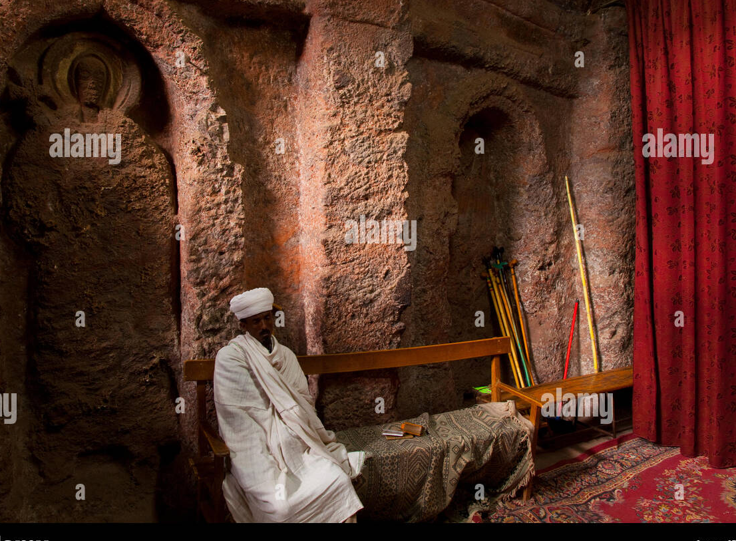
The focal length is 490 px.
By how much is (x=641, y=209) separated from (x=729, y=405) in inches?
59.1

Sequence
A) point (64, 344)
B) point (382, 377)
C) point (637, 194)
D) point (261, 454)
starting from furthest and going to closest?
point (637, 194), point (382, 377), point (64, 344), point (261, 454)

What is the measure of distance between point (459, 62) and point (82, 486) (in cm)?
372

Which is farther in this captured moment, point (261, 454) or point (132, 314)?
point (132, 314)

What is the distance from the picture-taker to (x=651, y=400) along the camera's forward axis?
371 cm

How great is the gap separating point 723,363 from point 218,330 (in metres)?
3.31

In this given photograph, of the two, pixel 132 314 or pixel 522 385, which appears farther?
pixel 522 385

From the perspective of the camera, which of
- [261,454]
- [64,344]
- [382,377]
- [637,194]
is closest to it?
[261,454]

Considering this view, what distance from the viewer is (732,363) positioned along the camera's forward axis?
3.29m

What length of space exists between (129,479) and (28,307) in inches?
43.5

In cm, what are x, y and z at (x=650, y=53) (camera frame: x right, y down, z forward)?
(216, -166, 367)

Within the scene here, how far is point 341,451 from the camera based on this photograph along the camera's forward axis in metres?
2.46

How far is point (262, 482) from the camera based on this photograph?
82.9 inches

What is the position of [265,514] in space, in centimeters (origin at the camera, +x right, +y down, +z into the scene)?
(-43, 102, 207)

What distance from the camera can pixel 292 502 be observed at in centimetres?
204

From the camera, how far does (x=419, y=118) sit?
11.8ft

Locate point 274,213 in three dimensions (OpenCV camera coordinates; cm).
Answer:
(-60, -37, 314)

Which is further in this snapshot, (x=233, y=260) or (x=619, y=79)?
(x=619, y=79)

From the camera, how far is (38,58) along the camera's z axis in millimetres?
2614

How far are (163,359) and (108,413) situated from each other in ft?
1.29

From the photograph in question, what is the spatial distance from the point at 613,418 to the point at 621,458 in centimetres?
35

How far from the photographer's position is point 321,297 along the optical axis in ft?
9.79
